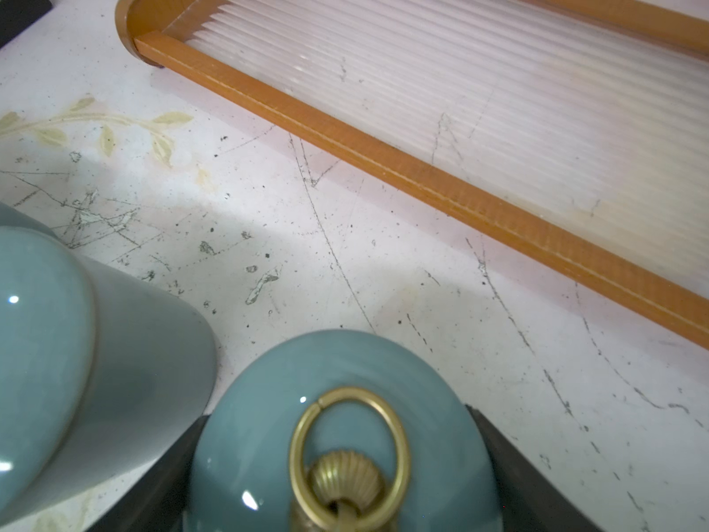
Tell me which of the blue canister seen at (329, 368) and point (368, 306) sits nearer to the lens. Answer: blue canister seen at (329, 368)
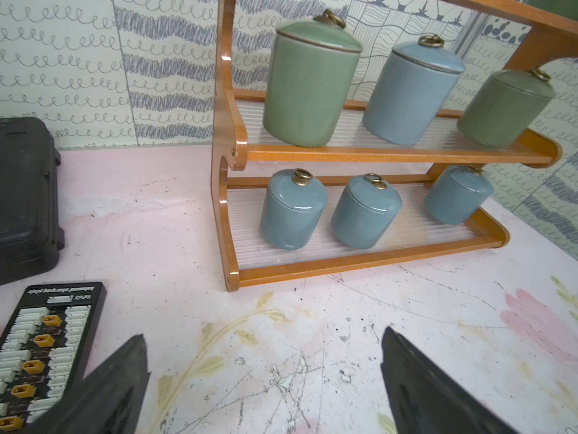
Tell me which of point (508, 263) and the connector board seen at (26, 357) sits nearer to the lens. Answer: connector board seen at (26, 357)
